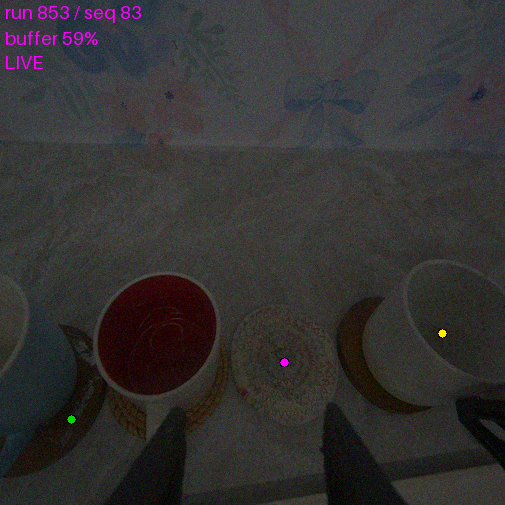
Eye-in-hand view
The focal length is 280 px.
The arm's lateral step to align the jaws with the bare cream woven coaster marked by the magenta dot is 36 mm right.
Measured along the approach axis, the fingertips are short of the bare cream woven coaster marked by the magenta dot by 139 mm.
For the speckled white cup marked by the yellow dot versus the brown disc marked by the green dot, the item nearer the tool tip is the brown disc.
